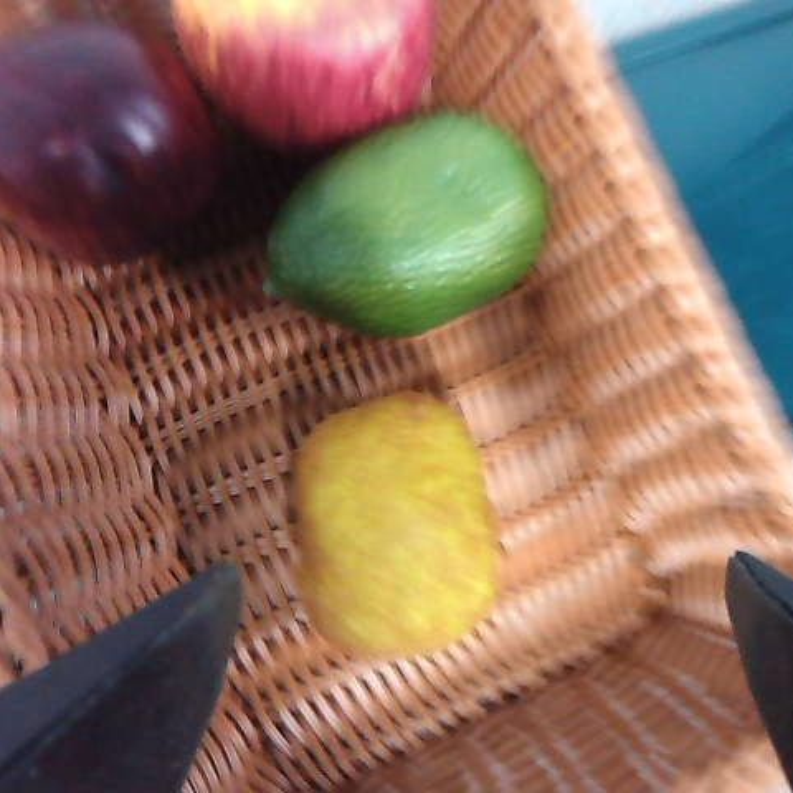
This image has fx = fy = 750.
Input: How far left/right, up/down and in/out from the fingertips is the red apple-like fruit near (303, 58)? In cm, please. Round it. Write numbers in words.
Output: five centimetres left, then eight centimetres up, then ten centimetres forward
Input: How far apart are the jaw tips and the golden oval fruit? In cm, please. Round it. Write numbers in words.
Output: seven centimetres
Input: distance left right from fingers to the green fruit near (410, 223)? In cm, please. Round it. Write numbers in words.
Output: two centimetres left
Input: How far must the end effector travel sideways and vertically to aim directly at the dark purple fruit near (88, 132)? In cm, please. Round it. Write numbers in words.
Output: ten centimetres left, then seven centimetres up
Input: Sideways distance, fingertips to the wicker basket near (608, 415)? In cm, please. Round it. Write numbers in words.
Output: four centimetres right
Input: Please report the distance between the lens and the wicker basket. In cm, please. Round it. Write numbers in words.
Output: twenty-four centimetres
